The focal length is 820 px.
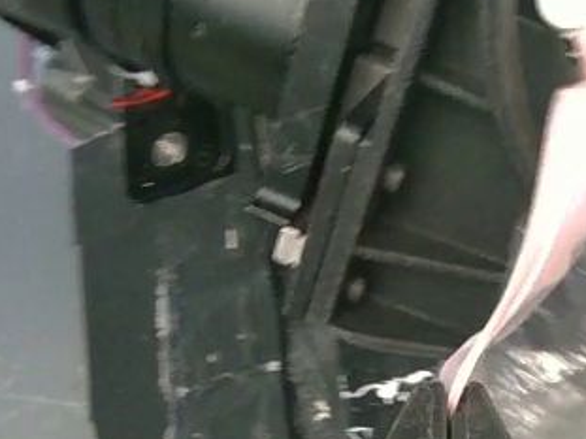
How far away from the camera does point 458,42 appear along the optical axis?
0.158 m

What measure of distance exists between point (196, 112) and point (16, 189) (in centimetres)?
14.2

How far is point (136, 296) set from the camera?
1.549ft

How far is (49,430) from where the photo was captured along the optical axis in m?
0.475

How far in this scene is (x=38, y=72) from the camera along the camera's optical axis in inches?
22.64

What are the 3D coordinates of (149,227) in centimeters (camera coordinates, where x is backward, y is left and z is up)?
(-48.4, 7.7, -0.5)

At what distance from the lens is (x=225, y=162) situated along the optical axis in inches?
18.35

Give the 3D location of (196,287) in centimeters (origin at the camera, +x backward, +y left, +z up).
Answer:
(-45.4, 4.9, -3.7)

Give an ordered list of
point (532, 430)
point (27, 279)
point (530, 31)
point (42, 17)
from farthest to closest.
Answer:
point (27, 279), point (532, 430), point (42, 17), point (530, 31)

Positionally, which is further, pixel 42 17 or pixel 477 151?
pixel 42 17

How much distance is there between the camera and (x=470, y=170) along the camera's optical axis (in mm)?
171

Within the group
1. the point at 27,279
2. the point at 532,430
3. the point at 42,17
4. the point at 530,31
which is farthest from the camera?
the point at 27,279

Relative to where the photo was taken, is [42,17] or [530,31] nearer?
[530,31]

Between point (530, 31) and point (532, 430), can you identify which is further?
point (532, 430)

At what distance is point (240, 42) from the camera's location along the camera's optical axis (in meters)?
0.189

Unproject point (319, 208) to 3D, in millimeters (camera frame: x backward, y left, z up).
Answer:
(-174, -6, 2)

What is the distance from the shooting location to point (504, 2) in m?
0.146

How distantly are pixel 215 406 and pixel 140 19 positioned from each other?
266mm

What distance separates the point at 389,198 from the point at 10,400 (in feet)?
1.257

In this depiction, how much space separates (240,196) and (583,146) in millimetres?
328

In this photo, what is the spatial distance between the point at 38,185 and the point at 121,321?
12.0 centimetres

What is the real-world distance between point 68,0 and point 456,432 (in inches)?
5.61

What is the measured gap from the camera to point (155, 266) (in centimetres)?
47.3
